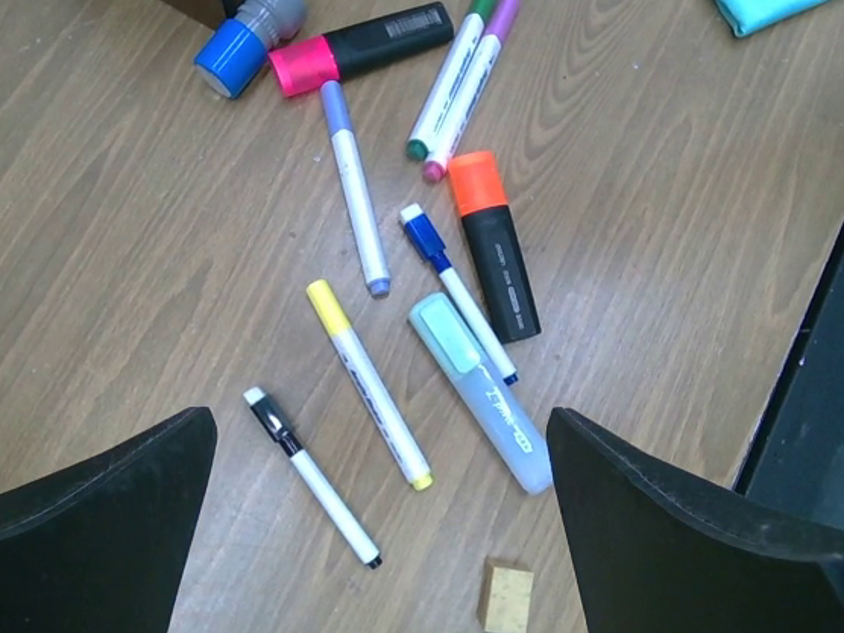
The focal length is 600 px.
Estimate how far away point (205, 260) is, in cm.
32.2
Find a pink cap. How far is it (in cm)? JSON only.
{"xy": [304, 66], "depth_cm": 32.3}
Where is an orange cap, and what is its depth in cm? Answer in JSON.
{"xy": [472, 172], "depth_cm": 32.4}
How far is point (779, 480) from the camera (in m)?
0.33
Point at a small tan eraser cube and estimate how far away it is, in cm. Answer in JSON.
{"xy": [507, 589], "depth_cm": 30.1}
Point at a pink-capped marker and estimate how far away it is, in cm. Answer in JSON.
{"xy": [500, 25], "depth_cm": 34.4}
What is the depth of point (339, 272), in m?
0.33
